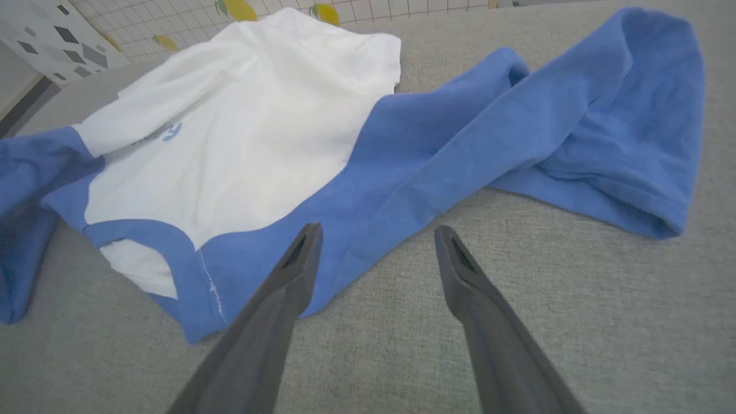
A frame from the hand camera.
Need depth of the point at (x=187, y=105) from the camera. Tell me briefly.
The camera depth at the point at (x=187, y=105) is 256 mm.
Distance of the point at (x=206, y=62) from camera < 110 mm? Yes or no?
No.
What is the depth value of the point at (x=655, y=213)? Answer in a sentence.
Seen from the camera, the point at (x=655, y=213) lies at a depth of 130 mm.
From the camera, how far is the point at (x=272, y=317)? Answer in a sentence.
In this image, the depth of the point at (x=272, y=317) is roughly 64 mm.
